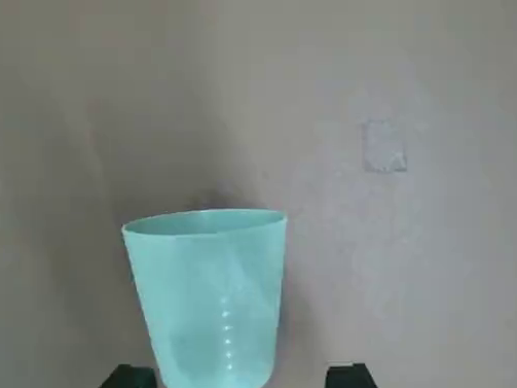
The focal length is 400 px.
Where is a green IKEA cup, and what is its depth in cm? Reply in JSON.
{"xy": [208, 268], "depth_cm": 15.4}
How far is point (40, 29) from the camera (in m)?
0.212
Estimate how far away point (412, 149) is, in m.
0.221
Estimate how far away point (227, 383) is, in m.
0.175
